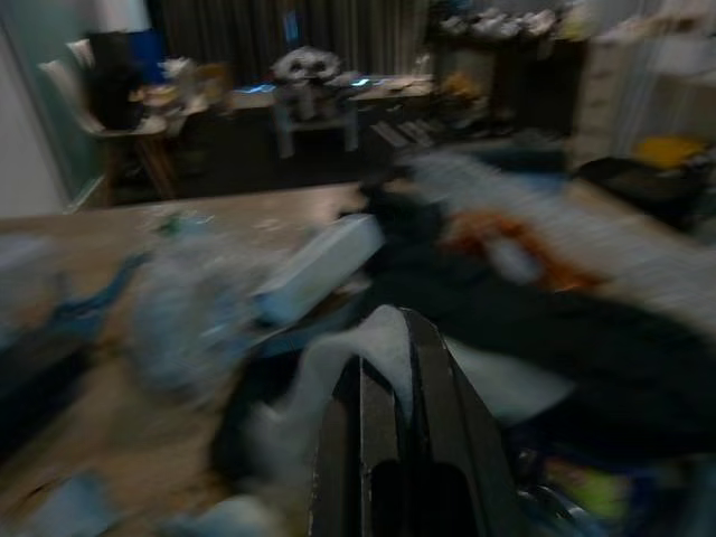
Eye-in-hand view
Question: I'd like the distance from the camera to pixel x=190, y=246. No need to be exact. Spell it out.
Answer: Three hundred fifty-two millimetres.

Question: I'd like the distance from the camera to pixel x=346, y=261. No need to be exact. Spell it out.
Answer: Three hundred forty-four millimetres.

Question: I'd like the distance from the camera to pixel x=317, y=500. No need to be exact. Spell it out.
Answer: Sixty-four millimetres.

